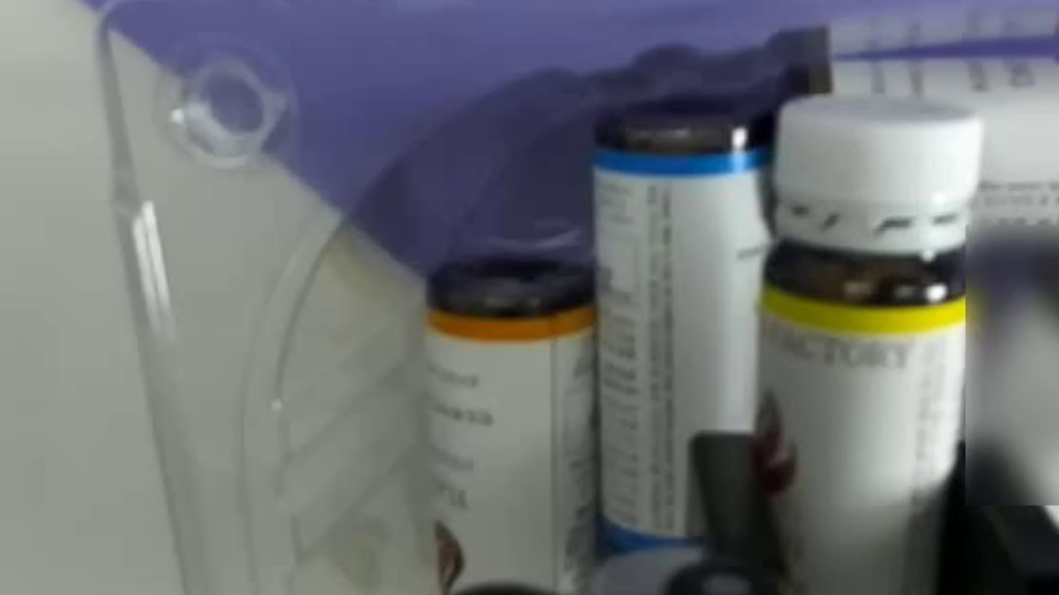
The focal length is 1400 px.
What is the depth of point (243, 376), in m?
0.215
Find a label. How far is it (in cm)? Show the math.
Pixel: (684, 237)
Edges: (679, 157), (688, 534)
Size in the image = sqrt((688 - 679)^2 + (534 - 157)^2) = 377 px
True size: about 5.0 cm
Depth = focal length * true size / size in the image = 1400 * 5.0 / 377 = 18.6 cm
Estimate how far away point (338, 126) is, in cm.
20.2
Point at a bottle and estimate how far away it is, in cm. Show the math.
Pixel: (863, 346)
Edges: (758, 417), (958, 430)
Size in the image = sqrt((958 - 758)^2 + (430 - 417)^2) = 200 px
True size: about 2.2 cm
Depth = focal length * true size / size in the image = 1400 * 2.2 / 200 = 15.4 cm
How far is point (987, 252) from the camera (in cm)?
17.6
